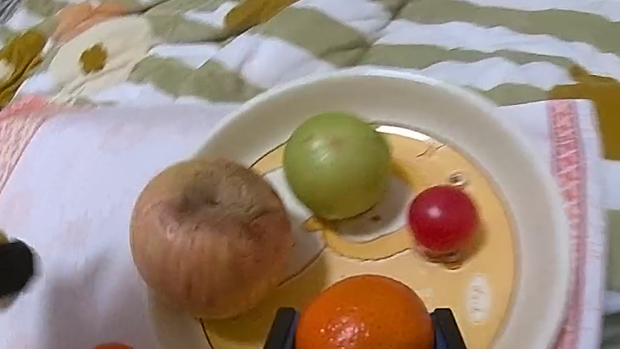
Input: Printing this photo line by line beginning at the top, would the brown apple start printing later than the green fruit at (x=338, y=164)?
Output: yes
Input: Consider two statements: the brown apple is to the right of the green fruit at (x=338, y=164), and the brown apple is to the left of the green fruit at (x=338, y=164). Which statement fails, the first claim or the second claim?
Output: the first claim
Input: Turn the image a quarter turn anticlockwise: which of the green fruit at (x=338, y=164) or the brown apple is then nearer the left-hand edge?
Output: the green fruit
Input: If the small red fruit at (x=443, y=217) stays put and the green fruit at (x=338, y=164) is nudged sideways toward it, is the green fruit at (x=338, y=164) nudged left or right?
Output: right
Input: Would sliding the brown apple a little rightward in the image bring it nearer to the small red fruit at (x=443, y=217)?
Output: yes
